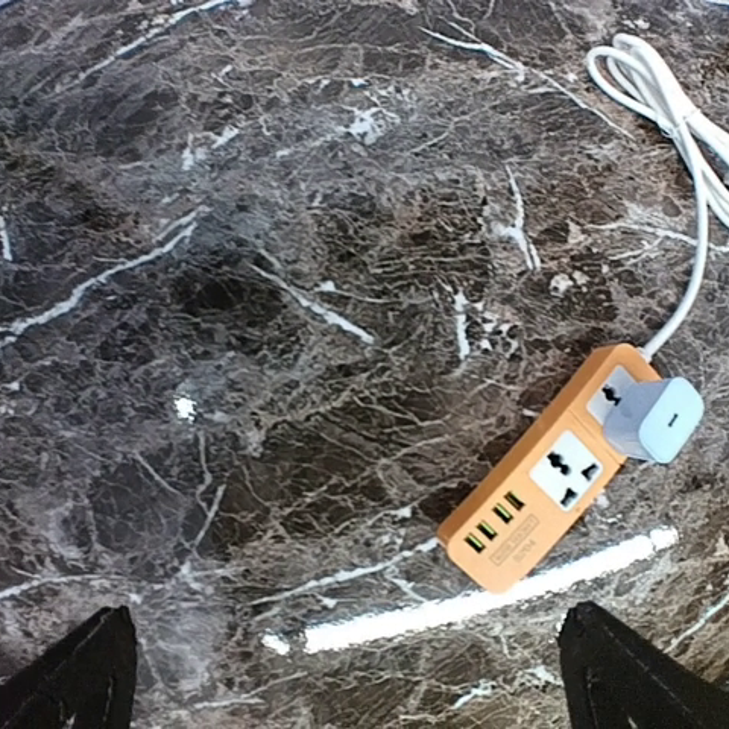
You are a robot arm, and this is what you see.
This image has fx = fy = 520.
With the camera unmoved, the horizontal direction the white cube-shaped socket block at (x=655, y=416) must move in to be centred is left.
To sit at the horizontal centre of the frame, the orange plastic power strip should move left.
